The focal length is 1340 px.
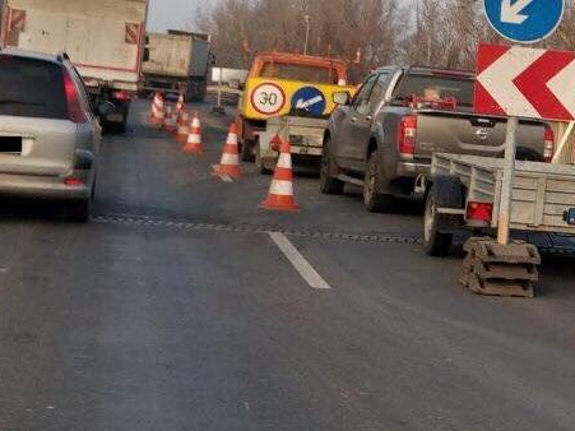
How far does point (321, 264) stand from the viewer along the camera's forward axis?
11.1 metres

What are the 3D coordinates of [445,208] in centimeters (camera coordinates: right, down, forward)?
(134, -6, 1143)

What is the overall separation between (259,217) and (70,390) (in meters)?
8.32

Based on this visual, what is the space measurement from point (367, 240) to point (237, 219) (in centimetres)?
162

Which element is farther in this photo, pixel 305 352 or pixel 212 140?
pixel 212 140

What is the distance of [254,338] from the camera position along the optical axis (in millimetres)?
7765

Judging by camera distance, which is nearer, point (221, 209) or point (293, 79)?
point (221, 209)

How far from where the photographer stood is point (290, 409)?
6160mm

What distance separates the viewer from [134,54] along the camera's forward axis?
28.7 m

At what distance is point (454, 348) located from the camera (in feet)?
25.9

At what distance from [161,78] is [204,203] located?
50003mm

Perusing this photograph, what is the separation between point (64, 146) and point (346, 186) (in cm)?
866

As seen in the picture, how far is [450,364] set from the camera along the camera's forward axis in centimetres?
743

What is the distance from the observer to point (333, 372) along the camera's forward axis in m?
6.98

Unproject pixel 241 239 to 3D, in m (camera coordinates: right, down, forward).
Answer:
(-0.43, 0.22, 12.47)

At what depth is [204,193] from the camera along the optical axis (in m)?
17.1

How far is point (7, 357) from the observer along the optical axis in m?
6.86

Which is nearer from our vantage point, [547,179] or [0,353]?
[0,353]

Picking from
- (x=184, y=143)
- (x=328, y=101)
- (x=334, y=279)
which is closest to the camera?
(x=334, y=279)

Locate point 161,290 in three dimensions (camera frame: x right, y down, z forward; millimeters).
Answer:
(-872, 515, 9280)

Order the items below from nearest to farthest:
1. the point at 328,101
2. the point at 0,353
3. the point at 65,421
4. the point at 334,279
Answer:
the point at 65,421, the point at 0,353, the point at 334,279, the point at 328,101

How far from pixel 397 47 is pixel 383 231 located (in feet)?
190

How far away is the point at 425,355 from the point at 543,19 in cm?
372
